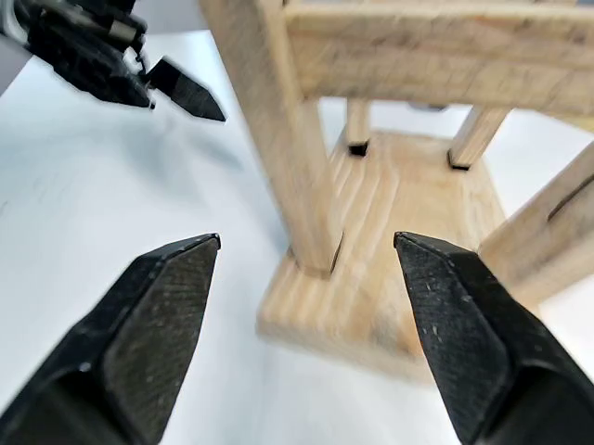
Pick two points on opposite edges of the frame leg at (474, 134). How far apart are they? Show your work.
Actual size ≈ 2.6 cm
Opposite edges: (461, 126), (488, 143)
Size in pixels = √((488 - 461)² + (143 - 126)²) = 32 px
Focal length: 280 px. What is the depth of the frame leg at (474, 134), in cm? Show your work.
Depth = focal length × actual size / size in pixels = 280 × 2.6 / 32 = 22.8 cm
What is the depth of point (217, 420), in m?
0.126
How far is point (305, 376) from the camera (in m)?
0.140
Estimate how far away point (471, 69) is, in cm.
7.1
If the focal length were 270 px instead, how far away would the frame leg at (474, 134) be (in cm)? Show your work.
Depth = focal length × actual size / size in pixels = 270 × 2.6 / 32 = 21.9 cm
